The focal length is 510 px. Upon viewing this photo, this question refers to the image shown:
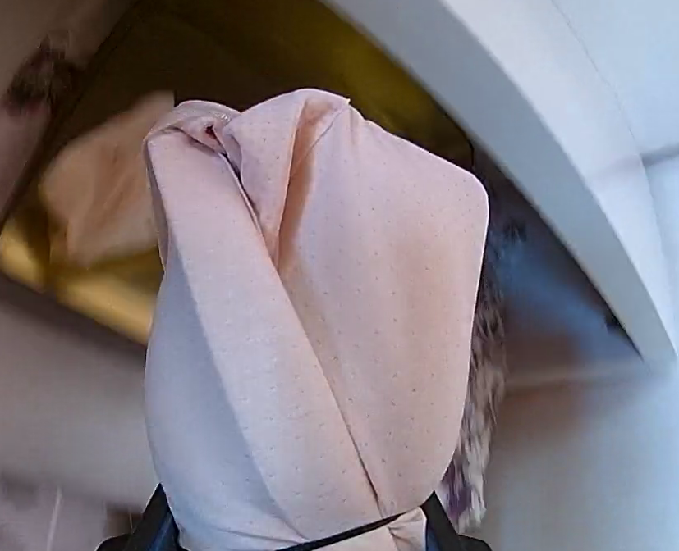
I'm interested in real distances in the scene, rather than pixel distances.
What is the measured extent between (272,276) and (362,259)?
1.7 cm

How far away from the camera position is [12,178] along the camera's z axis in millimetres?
192

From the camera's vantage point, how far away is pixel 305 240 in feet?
0.32

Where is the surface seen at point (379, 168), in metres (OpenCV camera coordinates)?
(0.008, -0.021, 0.099)

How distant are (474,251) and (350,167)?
1.23 inches

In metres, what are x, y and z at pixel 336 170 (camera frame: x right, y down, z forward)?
(0.000, -0.020, 0.097)

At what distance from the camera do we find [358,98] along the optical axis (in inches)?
13.21

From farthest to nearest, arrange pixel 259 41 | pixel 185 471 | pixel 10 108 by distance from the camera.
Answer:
pixel 259 41 > pixel 10 108 > pixel 185 471

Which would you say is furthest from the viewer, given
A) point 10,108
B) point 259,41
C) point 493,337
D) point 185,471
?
point 493,337

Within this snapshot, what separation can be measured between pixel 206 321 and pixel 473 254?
2.19 inches

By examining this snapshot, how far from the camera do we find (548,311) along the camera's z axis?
1.420 ft

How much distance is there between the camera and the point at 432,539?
9.1 cm

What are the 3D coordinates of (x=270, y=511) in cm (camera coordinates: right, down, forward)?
(-1.2, 4.3, 8.4)

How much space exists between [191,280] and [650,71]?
385 mm

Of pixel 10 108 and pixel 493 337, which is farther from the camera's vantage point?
pixel 493 337

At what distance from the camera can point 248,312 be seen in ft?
0.29

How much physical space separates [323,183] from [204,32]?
0.25 meters

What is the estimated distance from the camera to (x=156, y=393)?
3.65 inches

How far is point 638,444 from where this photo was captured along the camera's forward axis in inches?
13.95

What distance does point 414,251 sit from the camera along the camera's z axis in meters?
0.10

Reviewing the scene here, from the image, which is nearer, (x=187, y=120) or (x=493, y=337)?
(x=187, y=120)

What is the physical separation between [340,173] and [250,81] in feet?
0.79

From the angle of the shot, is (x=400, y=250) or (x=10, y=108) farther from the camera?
(x=10, y=108)
